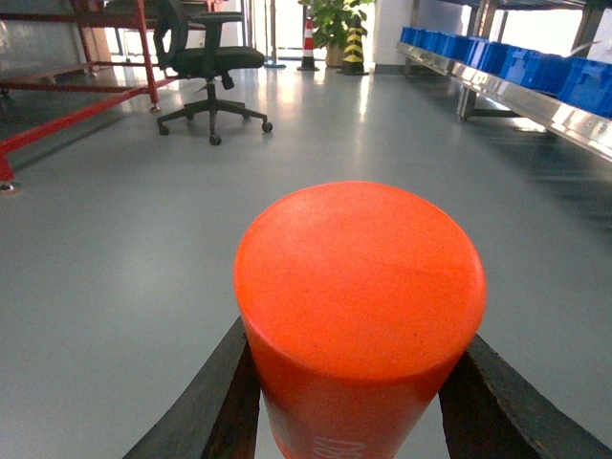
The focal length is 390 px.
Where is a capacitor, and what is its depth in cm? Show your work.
Position in the image: (360, 297)
Opposite edges: (250, 349), (485, 286)
Span in the image = sqrt((485 - 250)^2 + (349 - 286)^2) = 243 px
True span: about 4.2 cm
Distance from the camera = focal length * true span / span in the image = 390 * 4.2 / 243 = 6.7 cm
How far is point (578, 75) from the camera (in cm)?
139.3
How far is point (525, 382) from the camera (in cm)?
7.0
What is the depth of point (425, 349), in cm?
6.1
